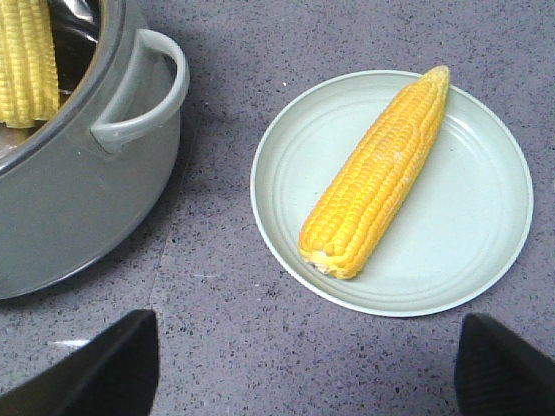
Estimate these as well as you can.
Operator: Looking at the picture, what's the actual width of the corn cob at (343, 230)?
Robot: 1.8in
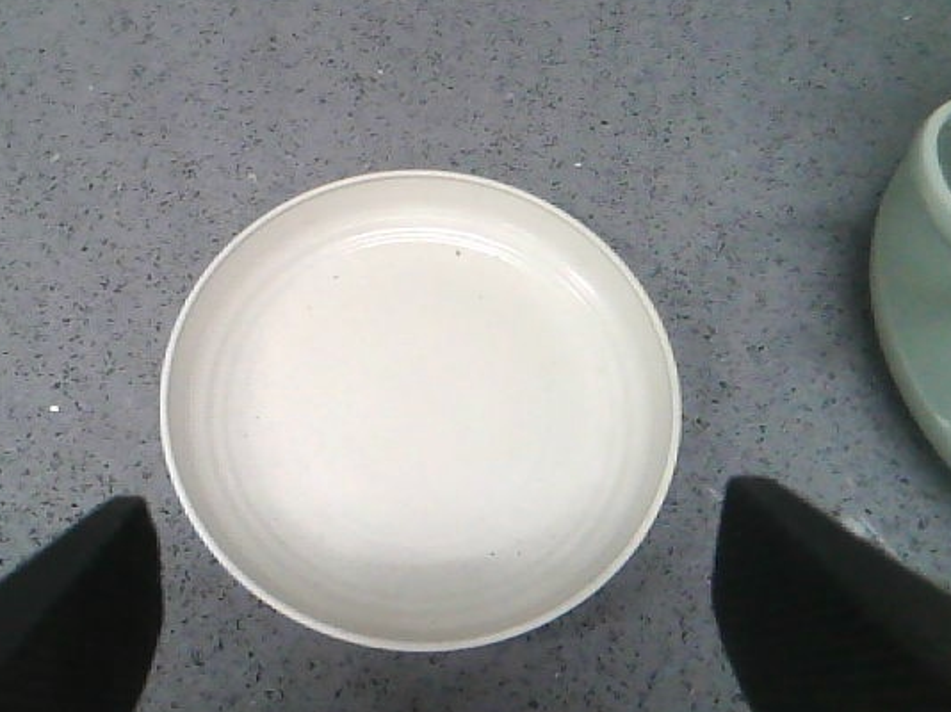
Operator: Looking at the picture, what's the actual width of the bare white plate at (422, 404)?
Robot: 7.5in
